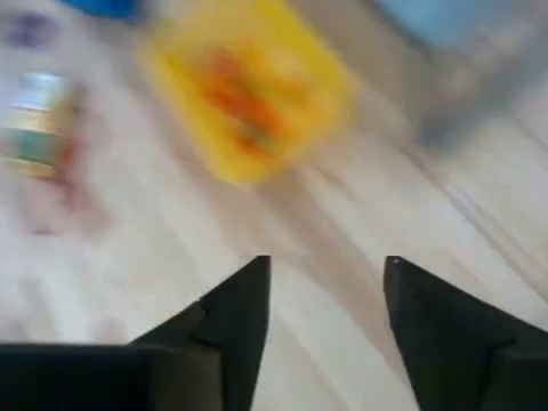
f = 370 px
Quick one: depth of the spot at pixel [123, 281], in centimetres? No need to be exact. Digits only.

36

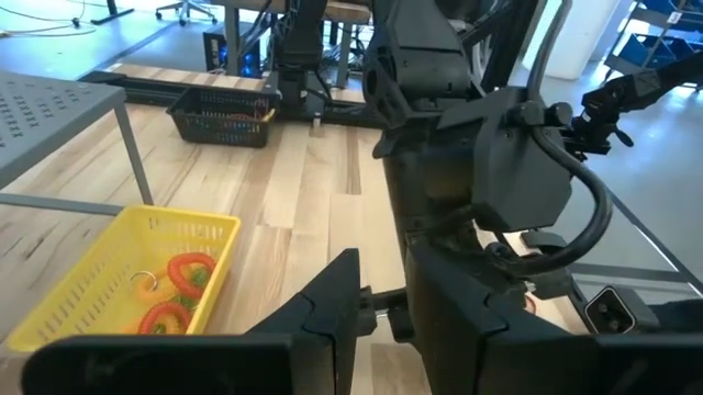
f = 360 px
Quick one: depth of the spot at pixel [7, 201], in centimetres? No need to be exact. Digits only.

41

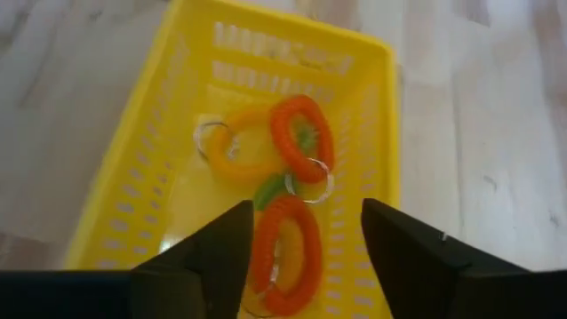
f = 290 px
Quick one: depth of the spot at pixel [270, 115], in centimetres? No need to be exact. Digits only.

16

